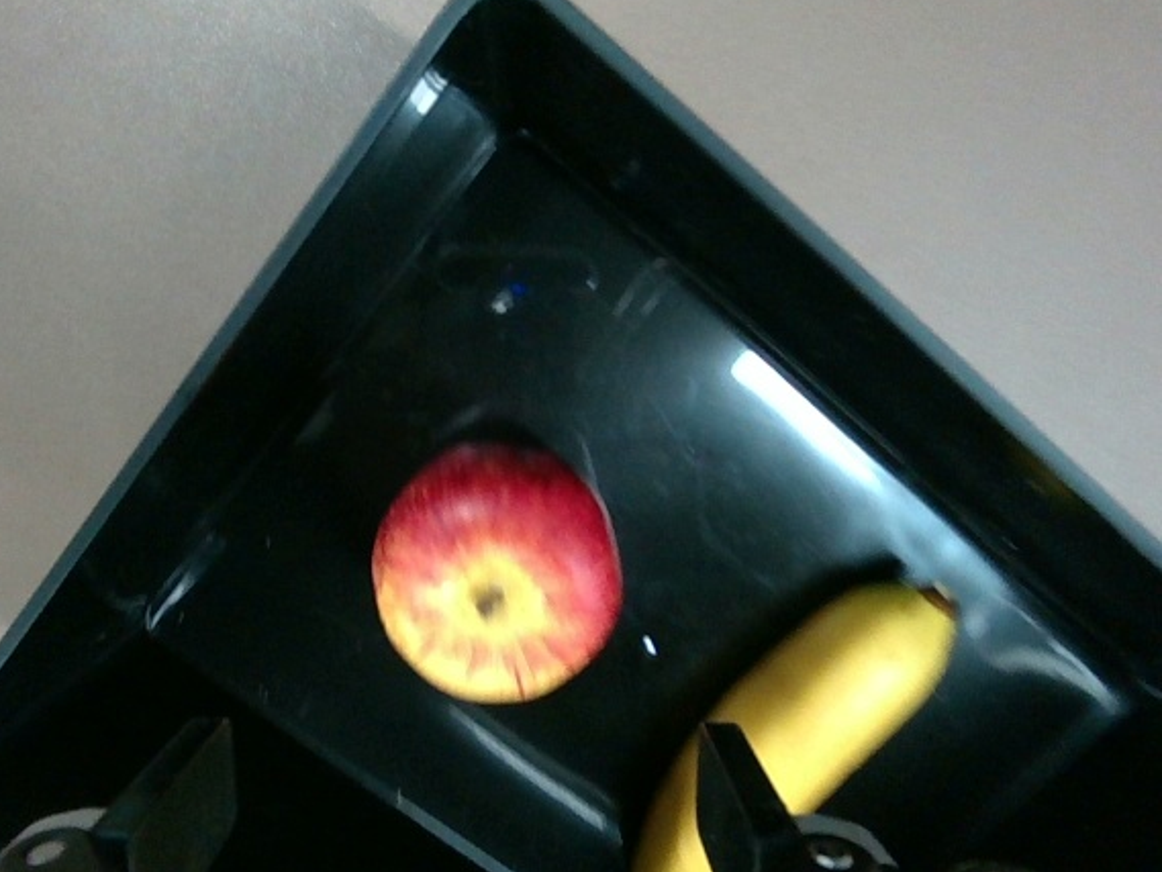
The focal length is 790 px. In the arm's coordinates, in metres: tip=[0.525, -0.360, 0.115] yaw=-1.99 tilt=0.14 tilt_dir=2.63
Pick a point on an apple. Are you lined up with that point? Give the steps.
Apple: pixel (497, 570)
Spot straight below the gripper: (479, 657)
Error right in the image: about 0.006 m
Error up in the image: about 0.025 m
Image right, in the arm's axes = (cos(yaw), sin(yaw)) = (cos(-1.99), sin(-1.99)) = (-0.407, -0.913)
Image up, in the arm's axes = (-sin(yaw), cos(yaw)) = (0.913, -0.407)
Move = error right * image right + error up * image up = 0.006 * (-0.407, -0.913) + 0.025 * (0.913, -0.407) = (0.020, -0.016) m
Target = tip + move = (0.525, -0.360) + (0.020, -0.016) = (0.545, -0.376) m
Distance to move = sqrt(0.020^2 + (-0.016)^2) = 0.026 m
Lined up (within 0.02 m)? 0.026 >= 0.02, so no
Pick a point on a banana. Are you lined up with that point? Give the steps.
Banana: pixel (860, 666)
Spot straight below the gripper: (479, 657)
Error right in the image: about 0.118 m
Error up in the image: about -0.020 m
Image right, in the arm's axes = (cos(yaw), sin(yaw)) = (cos(-1.99), sin(-1.99)) = (-0.407, -0.913)
Image up, in the arm's axes = (-sin(yaw), cos(yaw)) = (0.913, -0.407)
Move = error right * image right + error up * image up = 0.118 * (-0.407, -0.913) + (-0.020) * (0.913, -0.407) = (-0.066, -0.100) m
Target = tip + move = (0.525, -0.360) + (-0.066, -0.100) = (0.459, -0.460) m
Distance to move = sqrt((-0.066)^2 + (-0.100)^2) = 0.120 m
Lined up (within 0.02 m)? 0.120 >= 0.02, so no
